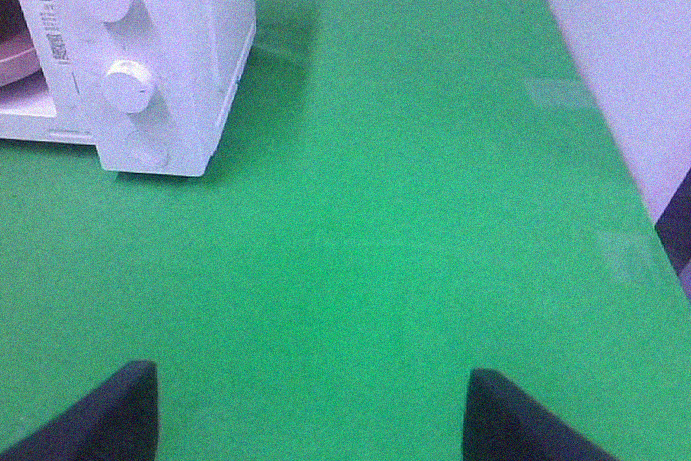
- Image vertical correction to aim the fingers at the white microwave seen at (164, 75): Up.
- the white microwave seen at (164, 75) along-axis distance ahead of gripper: 37 centimeters.
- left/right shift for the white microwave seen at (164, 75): Left: 11 centimeters.
